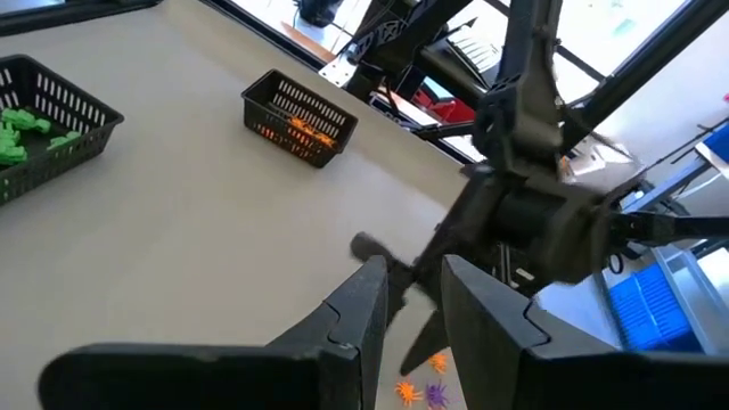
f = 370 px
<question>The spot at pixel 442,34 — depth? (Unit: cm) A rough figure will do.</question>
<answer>approx. 102 cm</answer>
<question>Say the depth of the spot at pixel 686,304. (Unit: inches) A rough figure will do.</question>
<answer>approx. 82 in</answer>
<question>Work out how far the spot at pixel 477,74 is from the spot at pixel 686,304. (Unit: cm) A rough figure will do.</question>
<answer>approx. 205 cm</answer>
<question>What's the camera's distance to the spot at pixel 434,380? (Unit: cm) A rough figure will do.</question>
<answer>approx. 39 cm</answer>
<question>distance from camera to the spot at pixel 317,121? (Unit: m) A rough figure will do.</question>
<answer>approx. 0.59 m</answer>
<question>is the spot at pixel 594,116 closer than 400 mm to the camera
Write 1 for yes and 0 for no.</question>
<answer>0</answer>
